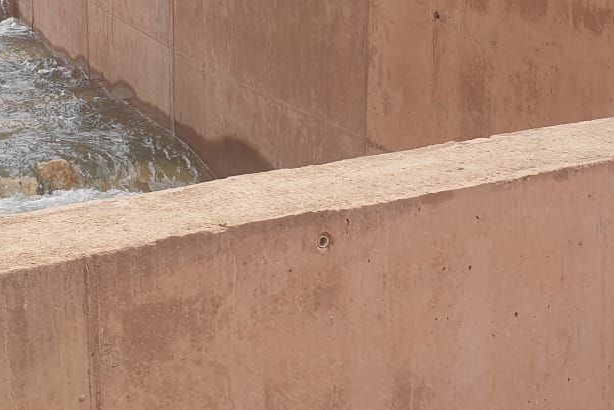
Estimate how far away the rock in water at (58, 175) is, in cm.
918.8
